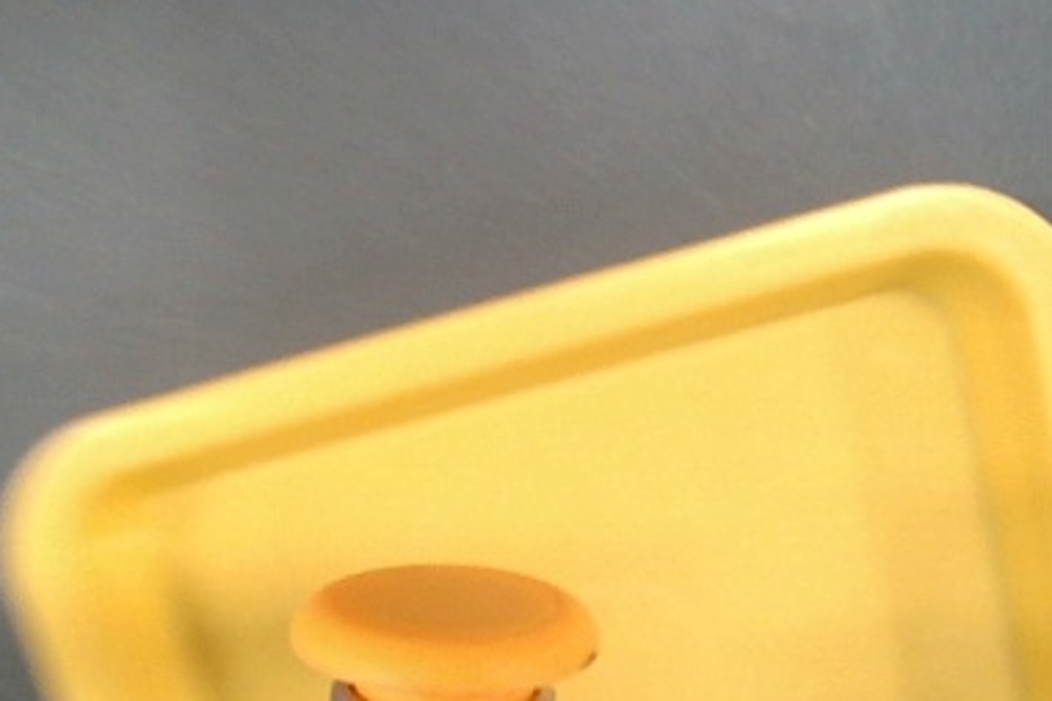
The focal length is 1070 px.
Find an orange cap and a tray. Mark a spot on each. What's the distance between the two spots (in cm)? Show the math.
Orange cap: pixel (443, 633), depth ≈ 14.5 cm
Tray: pixel (824, 561), depth ≈ 28.3 cm
Gap in the image plane ≈ 9.4 cm
Depth gap = 28.3 - 14.5 = 13.8 cm
Total distance = √(gap in the image plane² + depth gap²) = √(9.4² + 13.8²) = 16.7 cm
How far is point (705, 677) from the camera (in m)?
0.292
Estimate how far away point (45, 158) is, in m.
0.277
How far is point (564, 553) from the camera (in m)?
0.287
